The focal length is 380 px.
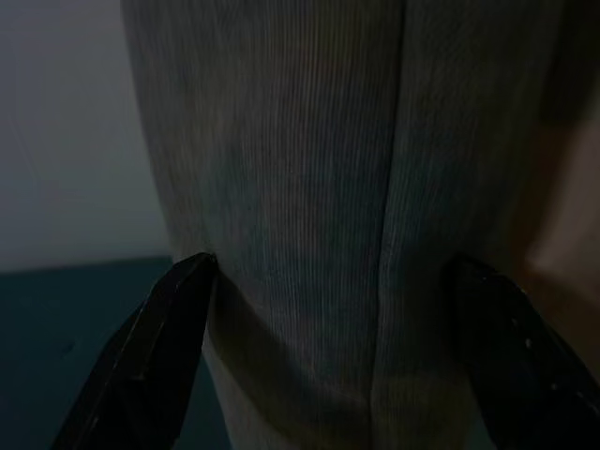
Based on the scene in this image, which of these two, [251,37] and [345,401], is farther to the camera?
[345,401]

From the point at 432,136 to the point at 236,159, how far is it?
0.132 ft

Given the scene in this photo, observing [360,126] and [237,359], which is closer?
[360,126]

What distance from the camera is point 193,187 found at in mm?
103

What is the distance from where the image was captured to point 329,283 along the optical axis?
8.4cm

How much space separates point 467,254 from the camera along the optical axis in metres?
0.089

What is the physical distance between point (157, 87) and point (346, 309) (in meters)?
0.073

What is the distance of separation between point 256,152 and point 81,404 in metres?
0.054

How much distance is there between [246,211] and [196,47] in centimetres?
3.8

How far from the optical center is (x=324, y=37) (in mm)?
65

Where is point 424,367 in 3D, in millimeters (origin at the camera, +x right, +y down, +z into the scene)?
(30, 34, 94)

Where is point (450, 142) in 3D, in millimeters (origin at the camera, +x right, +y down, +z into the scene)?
(27, -16, 71)

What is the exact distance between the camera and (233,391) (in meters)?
0.113

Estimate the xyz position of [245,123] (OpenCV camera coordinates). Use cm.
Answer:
(-1.2, -2.1, 7.8)

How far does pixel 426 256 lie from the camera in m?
0.083

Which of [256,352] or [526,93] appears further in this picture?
[256,352]

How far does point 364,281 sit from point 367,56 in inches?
1.75

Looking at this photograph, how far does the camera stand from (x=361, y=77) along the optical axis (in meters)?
0.066

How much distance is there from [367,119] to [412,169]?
1.3cm

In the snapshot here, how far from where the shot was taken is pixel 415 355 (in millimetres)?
93

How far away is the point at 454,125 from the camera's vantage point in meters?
0.070
